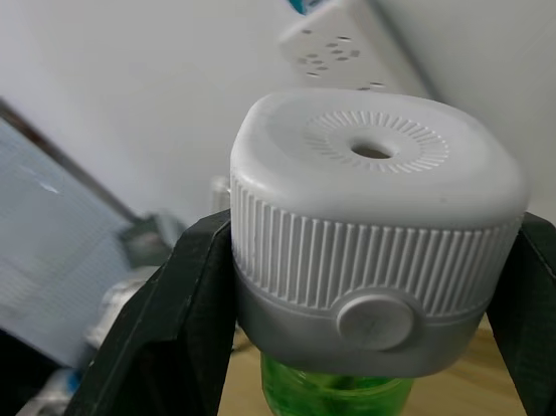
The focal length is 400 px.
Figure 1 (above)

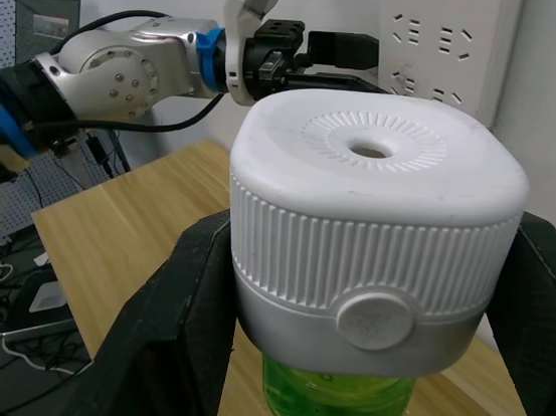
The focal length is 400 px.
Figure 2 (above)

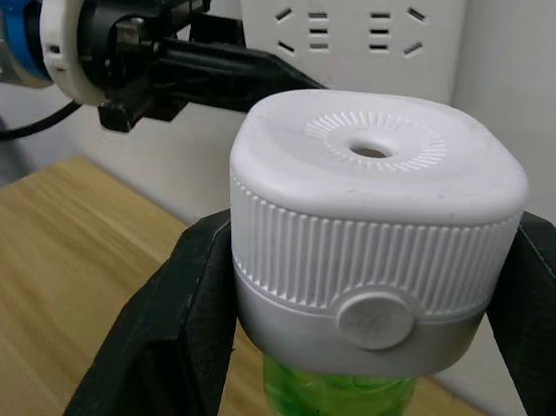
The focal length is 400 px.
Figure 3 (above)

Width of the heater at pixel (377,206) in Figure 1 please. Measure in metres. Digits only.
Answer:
0.051
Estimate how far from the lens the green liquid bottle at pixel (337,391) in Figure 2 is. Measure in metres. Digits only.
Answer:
0.082
